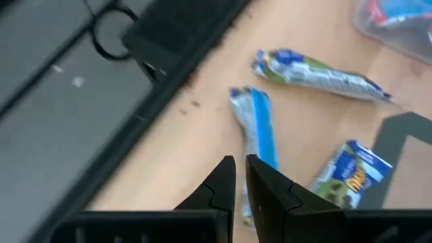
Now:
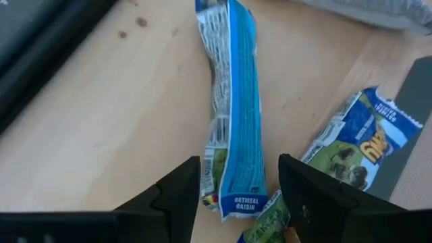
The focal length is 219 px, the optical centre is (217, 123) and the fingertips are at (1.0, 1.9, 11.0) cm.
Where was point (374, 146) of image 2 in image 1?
[355, 181]
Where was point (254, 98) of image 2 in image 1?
[273, 152]
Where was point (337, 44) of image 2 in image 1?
[327, 111]
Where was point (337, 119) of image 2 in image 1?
[330, 163]
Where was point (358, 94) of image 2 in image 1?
[344, 146]
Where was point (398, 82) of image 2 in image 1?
[373, 135]
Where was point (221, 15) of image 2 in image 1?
[247, 100]
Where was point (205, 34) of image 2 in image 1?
[238, 112]
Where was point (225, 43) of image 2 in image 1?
[251, 118]
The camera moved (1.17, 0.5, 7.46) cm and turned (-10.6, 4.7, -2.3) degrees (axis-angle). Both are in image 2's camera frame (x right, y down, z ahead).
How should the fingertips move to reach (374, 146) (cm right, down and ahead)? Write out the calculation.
Match in image 1: (355, 181)
Lens distortion: small
With the camera's turn undone = (355, 181) rotated by (10.6, -4.7, 2.3) degrees = (326, 142)
Disparity in x = 326 - 374 = -48 px
Pixels from centre = 326 - 217 = 109 px
Depth = (focal length * move right - pixels from centre * move ahead) / disparity = (219 * 1.17 - 109 * 7.46) / (-48) = (256.23 - 813.14) / (-48) = -556.91 / (-48) = 11.6 cm
Right of the camera = (x - centre x) * depth / focal length = (374 - 217) * 11.6 / 219 = 8.3 cm
Down from the camera = (y - centre y) * depth / focal length = (146 - 123) * 11.6 / 219 = 1.2 cm
From the fingertips = (right, down, depth) - fingertips = (8.3, 1.2, 11.6) - (1.0, 1.9, 11.0) = (7.3, -0.7, 0.6) cm
Between the fingers? no
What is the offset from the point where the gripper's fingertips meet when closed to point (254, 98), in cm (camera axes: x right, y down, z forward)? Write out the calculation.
Match in image 1: (273, 152)
Lens distortion: small
With the camera's turn undone = (273, 152) rotated by (10.6, -4.7, 2.3) degrees = (253, 113)
Disparity in y = 113 - 98 = 15 px
Pixels from centre = 113 - 123 = -10 px
Depth = (focal length * move down - pixels from centre * move ahead) / disparity = (219 * 0.5 - (-10) * 7.46) / 15 = (109.5 - (-74.6)) / 15 = 184.1 / 15 = 12.3 cm
Right of the camera = (x - centre x) * depth / focal length = (254 - 217) * 12.3 / 219 = 2.1 cm
Down from the camera = (y - centre y) * depth / focal length = (98 - 123) * 12.3 / 219 = -1.4 cm
From the fingertips = (right, down, depth) - fingertips = (2.1, -1.4, 12.3) - (1.0, 1.9, 11.0) = (1.1, -3.3, 1.3) cm
Between the fingers? no
